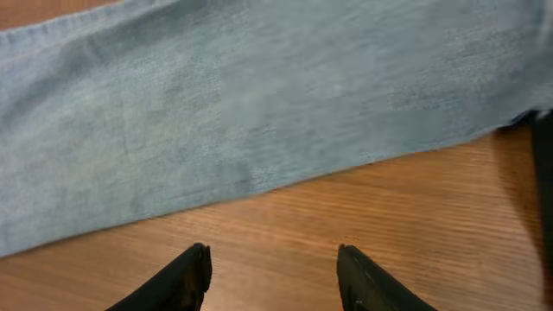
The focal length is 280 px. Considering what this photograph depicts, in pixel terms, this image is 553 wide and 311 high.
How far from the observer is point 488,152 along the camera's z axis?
0.165 meters

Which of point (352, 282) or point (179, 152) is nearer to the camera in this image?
point (352, 282)

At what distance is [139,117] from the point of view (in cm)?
23.8

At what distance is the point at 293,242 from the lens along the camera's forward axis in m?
0.197

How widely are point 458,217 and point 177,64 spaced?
229mm

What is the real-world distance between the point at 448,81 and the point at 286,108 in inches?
4.08

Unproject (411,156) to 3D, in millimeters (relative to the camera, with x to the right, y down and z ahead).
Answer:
(87, 1, 177)

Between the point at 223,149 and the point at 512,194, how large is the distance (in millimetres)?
187

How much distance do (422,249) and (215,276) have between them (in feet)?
0.481

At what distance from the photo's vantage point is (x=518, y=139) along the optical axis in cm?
16.1

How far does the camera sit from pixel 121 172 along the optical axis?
0.795 feet

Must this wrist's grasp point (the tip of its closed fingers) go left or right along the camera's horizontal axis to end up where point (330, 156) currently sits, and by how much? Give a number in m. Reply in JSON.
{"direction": "right", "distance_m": 0.039}

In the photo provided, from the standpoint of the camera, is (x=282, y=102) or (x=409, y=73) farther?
(x=282, y=102)

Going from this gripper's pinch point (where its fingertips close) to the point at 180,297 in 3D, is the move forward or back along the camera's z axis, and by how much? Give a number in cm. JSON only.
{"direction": "back", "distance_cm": 2.5}

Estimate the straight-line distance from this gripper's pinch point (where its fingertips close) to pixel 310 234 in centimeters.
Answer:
10.4

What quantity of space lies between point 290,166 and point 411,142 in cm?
8.0

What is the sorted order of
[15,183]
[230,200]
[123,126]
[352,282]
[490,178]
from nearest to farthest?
[352,282], [490,178], [230,200], [123,126], [15,183]

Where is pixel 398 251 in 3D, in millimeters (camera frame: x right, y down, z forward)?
(79, 62, 177)

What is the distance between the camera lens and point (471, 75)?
0.168 meters

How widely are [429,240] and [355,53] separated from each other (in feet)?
0.423

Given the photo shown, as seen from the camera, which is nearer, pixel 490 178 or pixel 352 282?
pixel 352 282

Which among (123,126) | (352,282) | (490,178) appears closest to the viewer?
(352,282)

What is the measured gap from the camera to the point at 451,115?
0.171m

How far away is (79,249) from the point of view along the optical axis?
25.4cm

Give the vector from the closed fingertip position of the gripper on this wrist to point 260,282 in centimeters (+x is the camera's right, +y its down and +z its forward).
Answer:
(-1.0, 5.8, 10.8)

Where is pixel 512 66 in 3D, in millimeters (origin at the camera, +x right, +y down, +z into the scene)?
(140, -52, 162)

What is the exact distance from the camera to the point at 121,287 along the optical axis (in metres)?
0.239
